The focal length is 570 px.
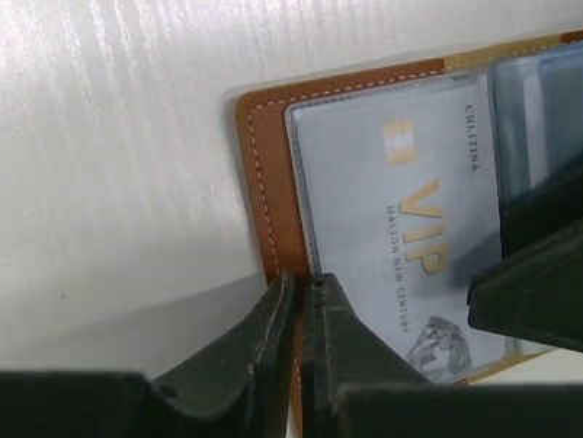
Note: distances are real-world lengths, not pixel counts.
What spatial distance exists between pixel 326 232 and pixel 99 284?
0.057m

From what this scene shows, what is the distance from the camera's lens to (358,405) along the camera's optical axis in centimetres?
3.6

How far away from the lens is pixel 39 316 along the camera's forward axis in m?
0.136

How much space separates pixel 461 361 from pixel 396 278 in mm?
37

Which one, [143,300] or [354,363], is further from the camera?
[143,300]

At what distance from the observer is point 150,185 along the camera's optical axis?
0.138 meters

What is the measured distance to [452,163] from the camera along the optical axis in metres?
0.154

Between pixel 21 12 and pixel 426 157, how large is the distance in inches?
4.01

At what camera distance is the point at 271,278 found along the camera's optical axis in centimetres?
15.1

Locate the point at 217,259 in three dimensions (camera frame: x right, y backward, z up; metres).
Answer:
(-0.019, -0.147, -0.010)

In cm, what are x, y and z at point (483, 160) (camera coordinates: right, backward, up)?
(5.4, -15.7, 1.6)

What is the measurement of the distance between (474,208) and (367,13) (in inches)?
2.41

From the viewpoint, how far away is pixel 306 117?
5.61 inches

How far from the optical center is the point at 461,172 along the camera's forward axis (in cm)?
15.6

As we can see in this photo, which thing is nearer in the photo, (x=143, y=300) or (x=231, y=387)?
(x=231, y=387)

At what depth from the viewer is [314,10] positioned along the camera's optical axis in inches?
5.62

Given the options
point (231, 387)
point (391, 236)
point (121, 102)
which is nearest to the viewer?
point (231, 387)

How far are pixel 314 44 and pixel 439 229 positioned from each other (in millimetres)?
61

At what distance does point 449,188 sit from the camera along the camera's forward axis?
15.6cm

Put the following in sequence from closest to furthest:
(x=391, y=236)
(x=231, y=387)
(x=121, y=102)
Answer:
(x=231, y=387), (x=121, y=102), (x=391, y=236)

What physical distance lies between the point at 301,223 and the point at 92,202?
0.167 feet

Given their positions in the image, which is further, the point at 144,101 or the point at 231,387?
the point at 144,101

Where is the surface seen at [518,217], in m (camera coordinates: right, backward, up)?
(0.065, -0.160, 0.000)
